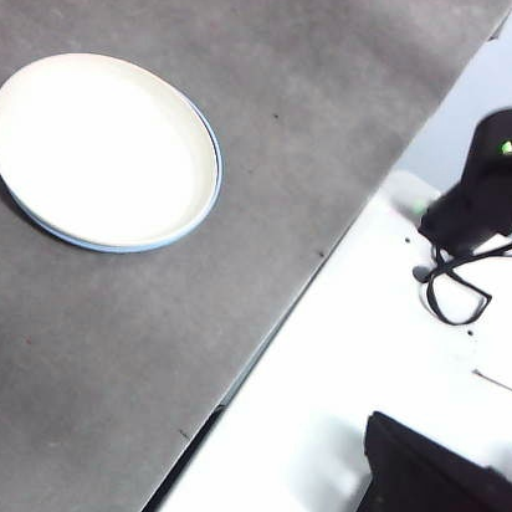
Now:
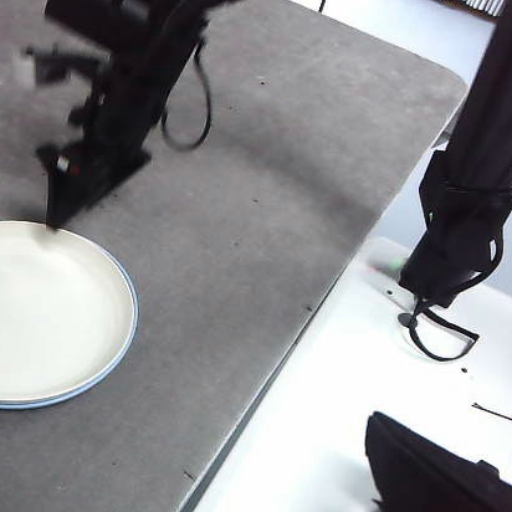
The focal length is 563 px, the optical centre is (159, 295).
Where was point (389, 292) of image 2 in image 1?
[407, 240]
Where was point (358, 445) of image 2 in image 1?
[355, 409]
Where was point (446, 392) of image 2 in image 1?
[449, 356]
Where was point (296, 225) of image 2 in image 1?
[318, 151]
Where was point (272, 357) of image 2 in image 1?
[278, 308]
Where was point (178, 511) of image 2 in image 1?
[170, 471]
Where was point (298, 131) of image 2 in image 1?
[332, 27]
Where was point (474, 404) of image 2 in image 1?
[474, 370]
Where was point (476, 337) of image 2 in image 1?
[489, 297]
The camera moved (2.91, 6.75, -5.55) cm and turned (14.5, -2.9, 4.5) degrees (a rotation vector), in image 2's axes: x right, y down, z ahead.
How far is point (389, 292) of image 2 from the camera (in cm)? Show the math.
In image 1: (407, 240)
Lens distortion: small
Corrected for the turn = (407, 240) rotated by (-14.5, 2.9, -4.5) degrees = (443, 363)
Parallax in y = 363 - 292 = 71 px
Pixels from centre = 363 - 295 = 68 px
Depth = (focal length * move down - pixels from centre * move ahead) / parallax = (563 * 6.75 - 68 * (-5.55)) / 71 = (3800.25 - (-377.4)) / 71 = 4177.65 / 71 = 58.8 cm
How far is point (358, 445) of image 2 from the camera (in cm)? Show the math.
In image 1: (355, 409)
Lens distortion: small
Corrected for the turn = (355, 409) rotated by (-14.5, 2.9, -4.5) degrees = (422, 554)
Parallax in y = 554 - 445 = 109 px
Pixels from centre = 554 - 295 = 259 px
Depth = (focal length * move down - pixels from centre * move ahead) / parallax = (563 * 6.75 - 259 * (-5.55)) / 109 = (3800.25 - (-1437.45)) / 109 = 5237.7 / 109 = 48.1 cm
